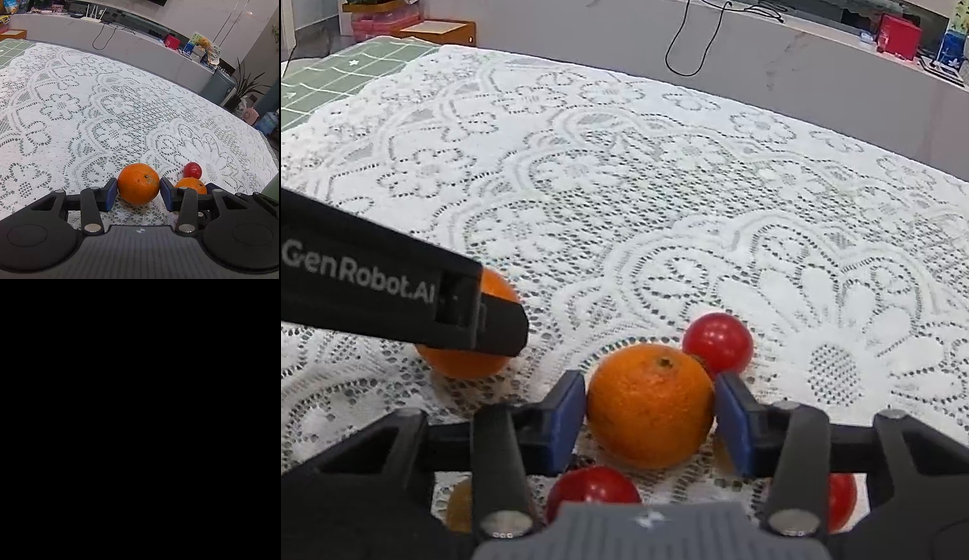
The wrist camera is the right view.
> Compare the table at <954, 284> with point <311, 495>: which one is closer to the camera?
point <311, 495>
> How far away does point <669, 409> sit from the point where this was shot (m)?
0.132
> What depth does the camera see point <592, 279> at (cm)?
24.0
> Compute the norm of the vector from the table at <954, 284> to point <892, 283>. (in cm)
5.3
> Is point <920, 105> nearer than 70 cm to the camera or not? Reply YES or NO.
NO
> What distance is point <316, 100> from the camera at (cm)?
39.2
